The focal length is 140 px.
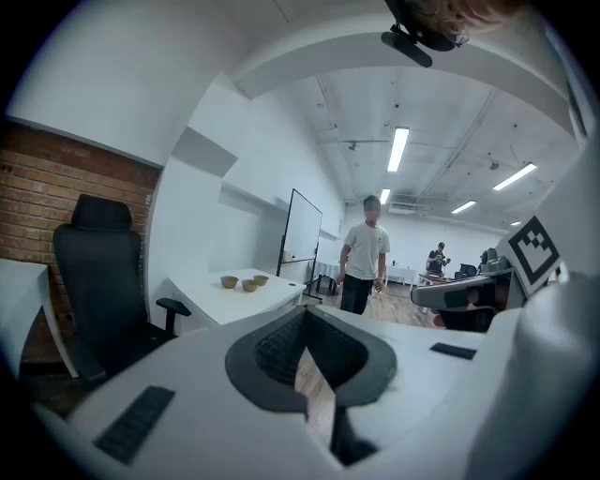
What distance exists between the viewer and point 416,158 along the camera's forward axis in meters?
2.223

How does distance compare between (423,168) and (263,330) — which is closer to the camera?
(263,330)

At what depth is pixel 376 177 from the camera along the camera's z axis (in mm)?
3359

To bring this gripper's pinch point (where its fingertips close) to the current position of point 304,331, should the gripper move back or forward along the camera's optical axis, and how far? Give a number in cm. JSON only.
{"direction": "back", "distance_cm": 1.8}

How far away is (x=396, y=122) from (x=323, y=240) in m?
2.886

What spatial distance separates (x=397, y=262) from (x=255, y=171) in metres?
5.073

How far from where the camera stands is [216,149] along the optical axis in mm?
697

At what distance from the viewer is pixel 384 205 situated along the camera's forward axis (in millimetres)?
4663

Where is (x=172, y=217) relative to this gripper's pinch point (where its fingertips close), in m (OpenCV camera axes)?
(-0.748, -0.164, 0.537)

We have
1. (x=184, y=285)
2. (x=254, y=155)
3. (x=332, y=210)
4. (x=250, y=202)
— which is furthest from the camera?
(x=332, y=210)

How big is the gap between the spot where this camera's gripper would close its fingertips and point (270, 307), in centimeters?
65.2

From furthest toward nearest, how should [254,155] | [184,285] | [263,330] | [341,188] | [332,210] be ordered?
1. [341,188]
2. [332,210]
3. [254,155]
4. [184,285]
5. [263,330]

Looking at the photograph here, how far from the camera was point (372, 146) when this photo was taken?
7.486ft

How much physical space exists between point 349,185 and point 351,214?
1.446 metres

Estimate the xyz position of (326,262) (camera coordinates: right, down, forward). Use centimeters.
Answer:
(51.4, 52.5, 279.7)

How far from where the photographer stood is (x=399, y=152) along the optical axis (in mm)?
1821

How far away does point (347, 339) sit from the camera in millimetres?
60

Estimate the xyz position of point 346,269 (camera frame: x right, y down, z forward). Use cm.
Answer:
(49.9, 36.0, 149.9)

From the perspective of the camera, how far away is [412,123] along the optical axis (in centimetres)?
140.7

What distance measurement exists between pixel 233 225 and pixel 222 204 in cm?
22.8

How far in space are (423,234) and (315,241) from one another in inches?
170.26

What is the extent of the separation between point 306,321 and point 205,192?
3.355ft

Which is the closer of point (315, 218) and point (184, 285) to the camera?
point (184, 285)

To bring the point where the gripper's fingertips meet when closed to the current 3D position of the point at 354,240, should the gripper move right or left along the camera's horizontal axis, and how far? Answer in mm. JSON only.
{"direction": "right", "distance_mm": 571}

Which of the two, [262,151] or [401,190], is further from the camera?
[401,190]

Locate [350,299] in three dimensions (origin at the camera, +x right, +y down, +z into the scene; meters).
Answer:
(0.526, 0.674, 1.403)

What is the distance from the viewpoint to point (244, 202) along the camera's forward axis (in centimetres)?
132.9
